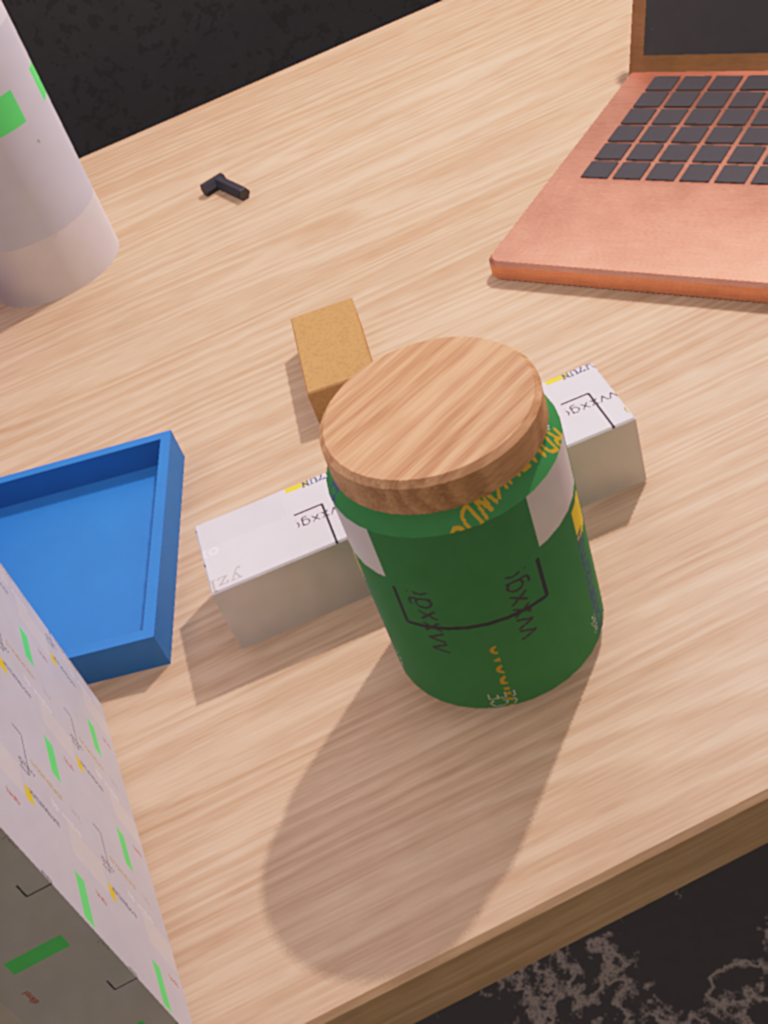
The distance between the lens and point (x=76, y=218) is 29.3in.
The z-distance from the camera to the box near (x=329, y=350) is 23.7in.
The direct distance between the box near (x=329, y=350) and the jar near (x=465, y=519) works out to 9.7in.
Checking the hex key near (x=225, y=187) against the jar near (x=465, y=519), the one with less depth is the jar.
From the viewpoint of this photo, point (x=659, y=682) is 17.0in away.
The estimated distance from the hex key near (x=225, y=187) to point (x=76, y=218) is 4.1in.
